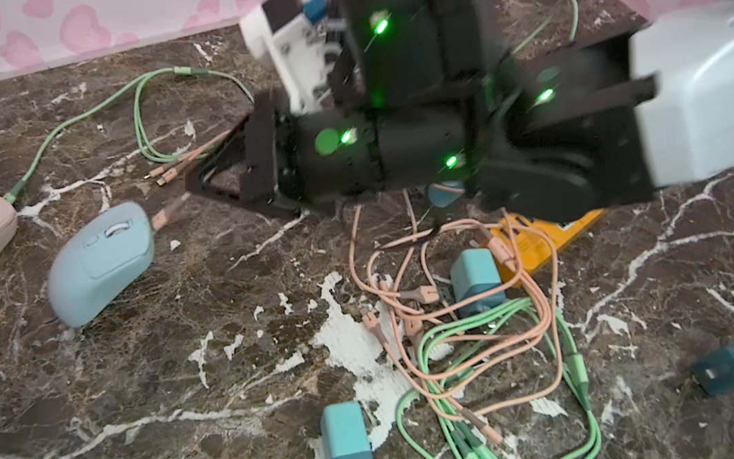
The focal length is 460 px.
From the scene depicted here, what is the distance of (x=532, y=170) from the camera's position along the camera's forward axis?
23.0cm

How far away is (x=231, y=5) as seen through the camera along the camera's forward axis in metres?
0.622

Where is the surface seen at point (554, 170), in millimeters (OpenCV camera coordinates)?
(85, -26, 228)

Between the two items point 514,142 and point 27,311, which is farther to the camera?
point 27,311

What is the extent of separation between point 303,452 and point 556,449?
19.2 centimetres

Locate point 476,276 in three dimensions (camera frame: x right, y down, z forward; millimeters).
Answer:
(86, 36, 396)

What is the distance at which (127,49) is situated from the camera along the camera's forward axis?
0.544 metres

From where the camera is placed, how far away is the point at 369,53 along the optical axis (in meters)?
0.230

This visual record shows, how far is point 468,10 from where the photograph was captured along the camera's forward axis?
0.214m

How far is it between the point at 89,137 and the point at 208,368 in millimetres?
281

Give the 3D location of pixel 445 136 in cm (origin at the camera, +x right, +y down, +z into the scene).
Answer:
(4.1, -4.8, 26.4)

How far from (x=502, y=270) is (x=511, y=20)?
424mm

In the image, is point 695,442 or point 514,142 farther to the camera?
point 695,442

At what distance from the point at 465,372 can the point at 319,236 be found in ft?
0.556

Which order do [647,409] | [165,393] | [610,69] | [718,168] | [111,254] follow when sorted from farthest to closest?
[647,409], [165,393], [111,254], [610,69], [718,168]

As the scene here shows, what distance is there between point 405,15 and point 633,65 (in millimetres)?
104

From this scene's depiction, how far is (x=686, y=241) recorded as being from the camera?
51.2 cm

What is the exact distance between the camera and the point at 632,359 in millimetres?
426

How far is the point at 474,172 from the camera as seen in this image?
247 mm

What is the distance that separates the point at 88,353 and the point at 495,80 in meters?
0.343

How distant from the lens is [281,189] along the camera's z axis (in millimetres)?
271

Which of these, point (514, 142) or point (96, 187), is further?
point (96, 187)

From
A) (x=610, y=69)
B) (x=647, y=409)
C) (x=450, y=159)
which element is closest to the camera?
(x=610, y=69)
